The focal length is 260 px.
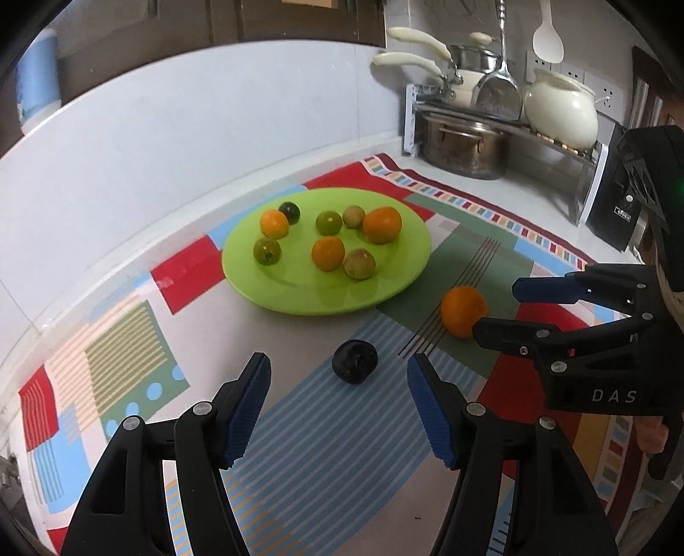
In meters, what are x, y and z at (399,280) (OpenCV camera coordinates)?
(0.052, -0.008, 0.220)

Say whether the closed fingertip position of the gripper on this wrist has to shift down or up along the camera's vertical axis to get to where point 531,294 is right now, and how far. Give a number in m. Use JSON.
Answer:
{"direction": "up", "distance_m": 0.032}

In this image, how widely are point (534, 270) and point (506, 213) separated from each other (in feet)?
0.450

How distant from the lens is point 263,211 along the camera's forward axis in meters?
0.316

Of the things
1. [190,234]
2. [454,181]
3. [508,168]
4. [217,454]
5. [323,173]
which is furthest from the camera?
[508,168]

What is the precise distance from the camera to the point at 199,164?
25.6 cm

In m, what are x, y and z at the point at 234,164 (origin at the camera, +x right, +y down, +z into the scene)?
(-0.134, -0.162, 0.292)

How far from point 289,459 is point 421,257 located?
0.663ft

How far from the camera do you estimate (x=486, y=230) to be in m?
0.301

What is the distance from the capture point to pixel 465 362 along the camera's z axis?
0.179 meters

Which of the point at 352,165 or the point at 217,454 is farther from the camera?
the point at 352,165

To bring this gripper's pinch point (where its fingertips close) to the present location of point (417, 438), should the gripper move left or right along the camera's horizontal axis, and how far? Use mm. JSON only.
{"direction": "right", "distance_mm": 51}

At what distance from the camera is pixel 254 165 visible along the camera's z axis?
1.034 ft

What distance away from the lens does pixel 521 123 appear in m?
0.322

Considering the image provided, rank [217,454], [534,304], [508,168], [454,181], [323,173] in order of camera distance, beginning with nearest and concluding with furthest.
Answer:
[217,454], [534,304], [323,173], [454,181], [508,168]

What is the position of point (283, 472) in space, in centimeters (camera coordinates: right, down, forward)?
(-3.4, 11.4, 13.2)

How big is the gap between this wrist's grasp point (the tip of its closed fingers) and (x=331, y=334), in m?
0.076

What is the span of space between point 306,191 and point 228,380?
267 millimetres

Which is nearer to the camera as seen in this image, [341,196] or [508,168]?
[341,196]

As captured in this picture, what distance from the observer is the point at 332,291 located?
226mm

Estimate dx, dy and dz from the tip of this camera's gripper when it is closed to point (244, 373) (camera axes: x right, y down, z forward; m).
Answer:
(-0.037, -0.002, -0.035)

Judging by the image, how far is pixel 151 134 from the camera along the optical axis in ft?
0.629

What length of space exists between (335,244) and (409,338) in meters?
0.108

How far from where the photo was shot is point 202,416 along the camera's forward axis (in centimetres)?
6.8

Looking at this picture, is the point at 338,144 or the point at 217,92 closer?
the point at 217,92

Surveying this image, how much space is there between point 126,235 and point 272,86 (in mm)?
261

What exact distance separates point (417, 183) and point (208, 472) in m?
0.453
